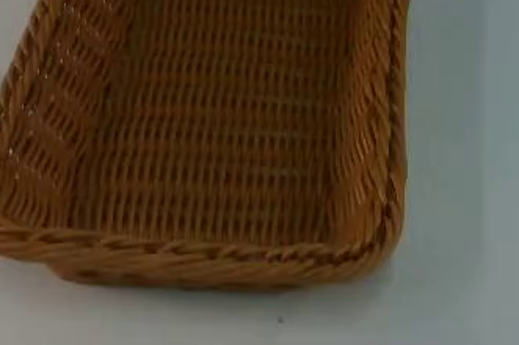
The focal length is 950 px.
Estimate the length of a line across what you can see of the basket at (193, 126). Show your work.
Real span ≈ 19.1 cm
Edge pixels: (15, 57), (403, 80)
Span in pixels = √((403 − 15)² + (80 − 57)²) = 389 px
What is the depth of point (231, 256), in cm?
40.2
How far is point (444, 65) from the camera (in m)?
0.565
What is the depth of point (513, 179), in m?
0.508
